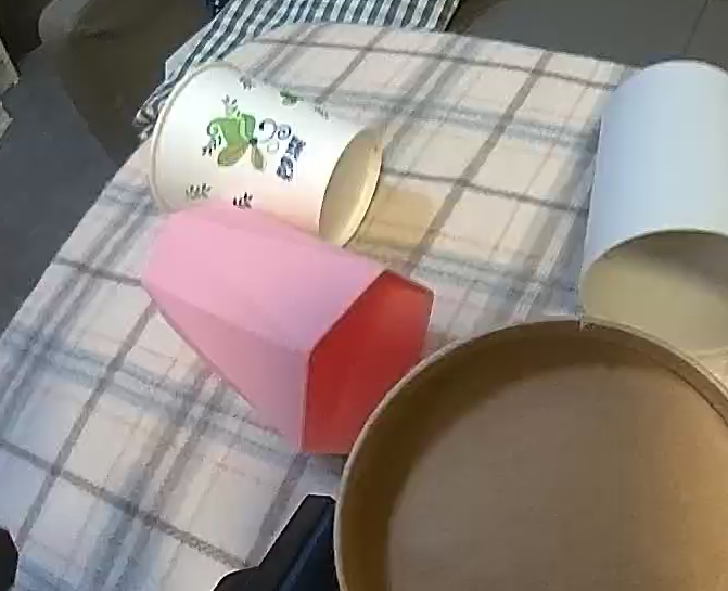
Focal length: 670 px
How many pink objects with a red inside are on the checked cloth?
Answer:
There is one pink object with a red inside.
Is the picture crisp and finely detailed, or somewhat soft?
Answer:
The picture is somewhat soft, with fine details a little blurred.
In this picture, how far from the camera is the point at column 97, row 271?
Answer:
In this image, the depth of the point at column 97, row 271 is roughly 12.2 in.
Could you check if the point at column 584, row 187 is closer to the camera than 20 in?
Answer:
yep
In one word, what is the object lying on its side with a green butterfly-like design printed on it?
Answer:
Cup
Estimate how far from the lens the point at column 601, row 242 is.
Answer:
In this image, the depth of the point at column 601, row 242 is roughly 7.8 in.
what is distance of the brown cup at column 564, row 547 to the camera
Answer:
The brown cup at column 564, row 547 sits 3.5 in from the camera.
